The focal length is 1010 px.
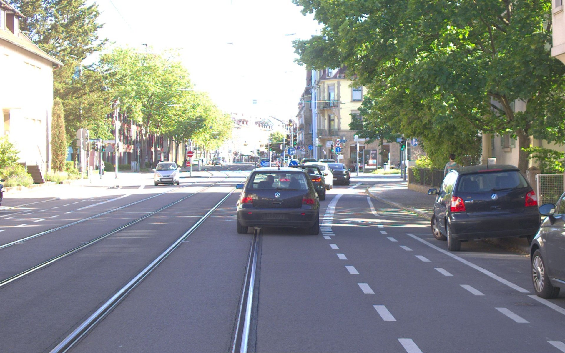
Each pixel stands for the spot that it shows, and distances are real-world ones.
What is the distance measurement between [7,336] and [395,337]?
11.1ft

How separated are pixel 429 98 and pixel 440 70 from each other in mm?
5007

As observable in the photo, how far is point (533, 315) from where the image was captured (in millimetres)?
10364

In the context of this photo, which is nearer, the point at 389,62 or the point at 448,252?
the point at 448,252

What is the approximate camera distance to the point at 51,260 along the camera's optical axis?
15.7 m

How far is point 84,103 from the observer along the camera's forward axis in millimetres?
66886

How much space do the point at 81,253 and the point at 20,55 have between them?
38476mm

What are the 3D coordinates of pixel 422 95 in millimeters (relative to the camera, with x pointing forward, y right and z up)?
(30129, 4228, 2303)

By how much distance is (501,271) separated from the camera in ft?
47.7

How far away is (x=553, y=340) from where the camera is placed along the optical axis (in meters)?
8.87

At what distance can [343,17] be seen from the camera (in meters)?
29.3

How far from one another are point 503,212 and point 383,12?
1074 centimetres

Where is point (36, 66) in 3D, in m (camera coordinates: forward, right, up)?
(57.05, -13.81, 6.01)

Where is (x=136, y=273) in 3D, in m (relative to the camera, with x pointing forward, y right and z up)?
(13.66, -1.95, -1.35)

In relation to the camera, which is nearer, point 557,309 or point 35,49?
point 557,309

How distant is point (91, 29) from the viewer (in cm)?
6651

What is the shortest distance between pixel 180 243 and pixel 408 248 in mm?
4223

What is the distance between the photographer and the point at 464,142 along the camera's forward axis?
38.7 metres

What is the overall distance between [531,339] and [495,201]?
27.6 feet

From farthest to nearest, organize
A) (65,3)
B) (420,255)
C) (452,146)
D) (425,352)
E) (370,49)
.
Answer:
(65,3) > (452,146) > (370,49) > (420,255) > (425,352)

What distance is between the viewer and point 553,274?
11.3 metres

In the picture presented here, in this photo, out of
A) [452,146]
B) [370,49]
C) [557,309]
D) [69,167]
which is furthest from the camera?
[69,167]

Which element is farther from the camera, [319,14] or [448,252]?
[319,14]
